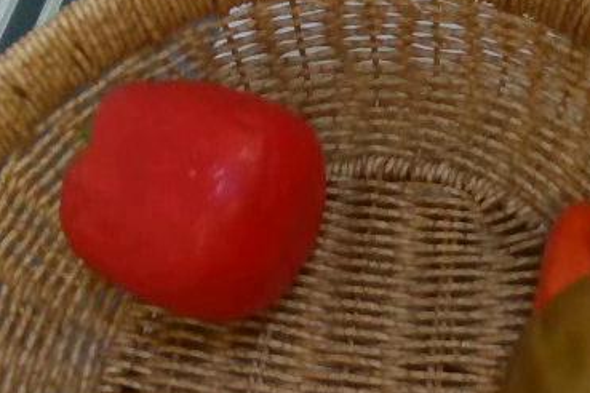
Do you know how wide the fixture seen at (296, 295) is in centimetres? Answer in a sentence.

This photo doesn't show any fixture.

Where in the image do you see a red pepper, and how far from the camera (in centimetres)?

(191, 194), 27.4 cm

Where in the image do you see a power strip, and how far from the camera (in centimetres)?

There isn't a power strip in this view.

